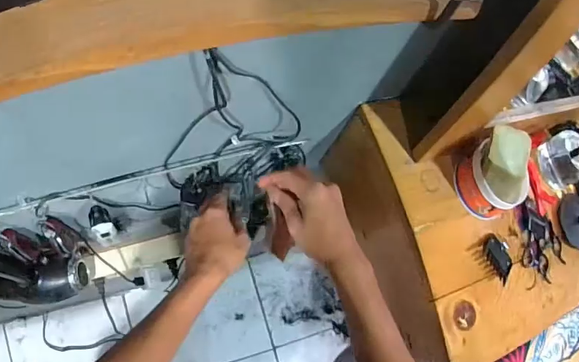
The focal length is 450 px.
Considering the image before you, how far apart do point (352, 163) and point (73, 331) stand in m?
0.998

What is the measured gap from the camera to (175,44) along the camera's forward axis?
160 mm

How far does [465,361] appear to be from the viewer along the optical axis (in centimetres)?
47.5

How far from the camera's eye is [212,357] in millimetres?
1214

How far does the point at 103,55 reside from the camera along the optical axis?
5.88 inches

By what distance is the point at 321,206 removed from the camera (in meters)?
0.454

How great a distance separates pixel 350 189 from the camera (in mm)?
646

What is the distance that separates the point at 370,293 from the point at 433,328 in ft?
0.428

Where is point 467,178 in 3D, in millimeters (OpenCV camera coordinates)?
(224, -9, 529)

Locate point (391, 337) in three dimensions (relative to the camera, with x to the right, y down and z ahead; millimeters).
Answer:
(105, 144, 409)

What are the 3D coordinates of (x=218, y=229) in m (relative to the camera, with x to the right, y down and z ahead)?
(-0.077, 0.053, 0.484)

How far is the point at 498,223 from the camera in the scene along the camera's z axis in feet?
1.788

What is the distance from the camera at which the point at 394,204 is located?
0.540 metres

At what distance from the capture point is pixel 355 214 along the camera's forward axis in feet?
2.100
